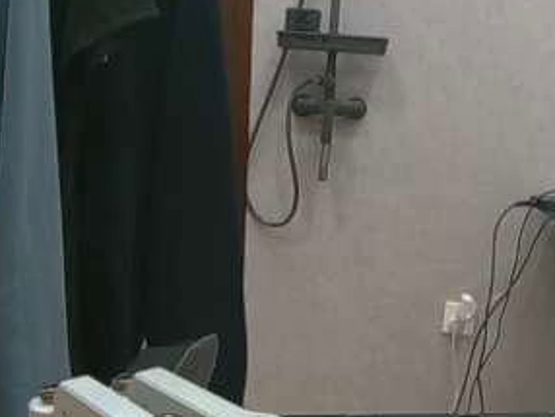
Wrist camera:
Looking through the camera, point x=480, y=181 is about 76.3 in away.
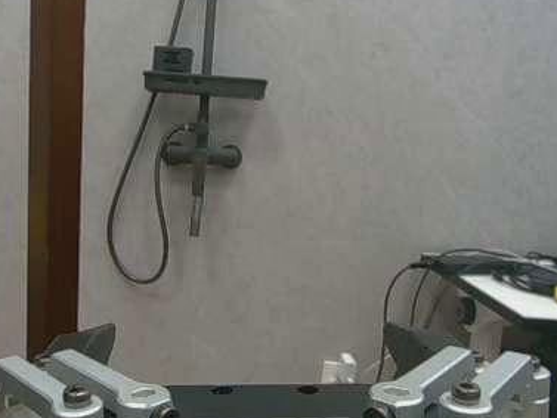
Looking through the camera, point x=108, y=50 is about 52.3 in away.
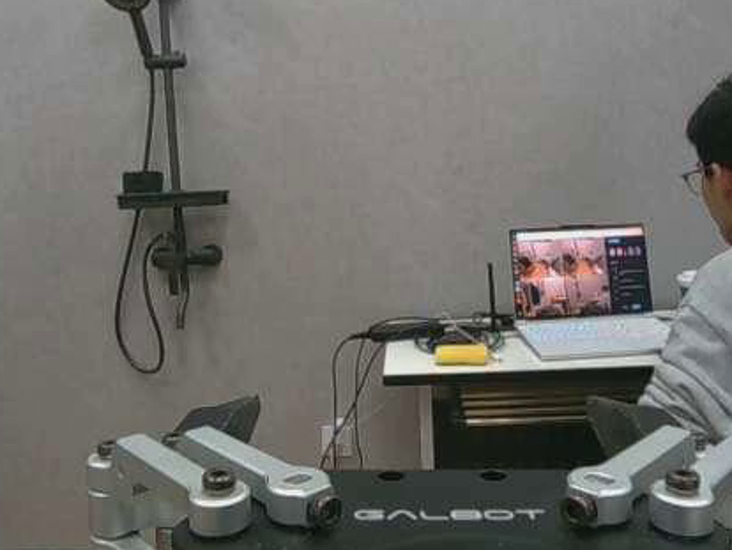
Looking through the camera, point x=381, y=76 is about 70.3 in away.
